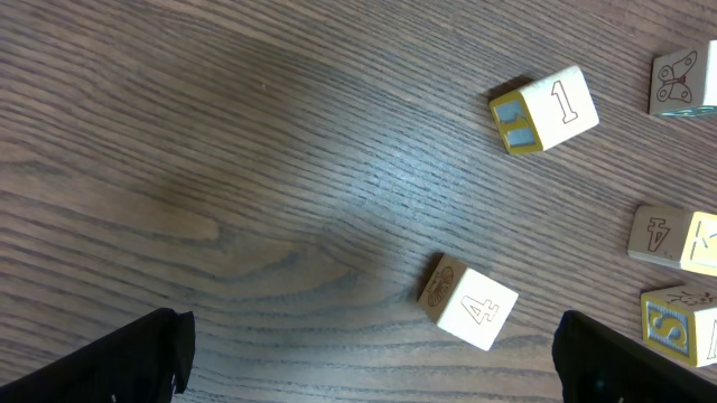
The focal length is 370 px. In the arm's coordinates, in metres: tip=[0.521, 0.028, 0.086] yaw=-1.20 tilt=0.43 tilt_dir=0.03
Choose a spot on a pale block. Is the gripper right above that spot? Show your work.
Pale block: pixel (466, 302)
Going straight down, the gripper lands at: (330, 261)
Gap right in the image ≈ 0.059 m
Gap up in the image ≈ -0.014 m
Image right, in the arm's axes = (cos(yaw), sin(yaw)) = (cos(-1.20), sin(-1.20)) = (0.362, -0.932)
Image up, in the arm's axes = (-sin(yaw), cos(yaw)) = (0.932, 0.362)
Move = gap right · image right + gap up · image up = 0.059 · (0.362, -0.932) + (-0.014) · (0.932, 0.362) = (0.008, -0.060) m
Goal = tip + move = (0.521, 0.028) + (0.008, -0.060) = (0.529, -0.032) m
Distance to move = √(0.008² + (-0.060)²) = 0.061 m
Lined up (within 0.02 m)? 0.061 ≥ 0.02, so no
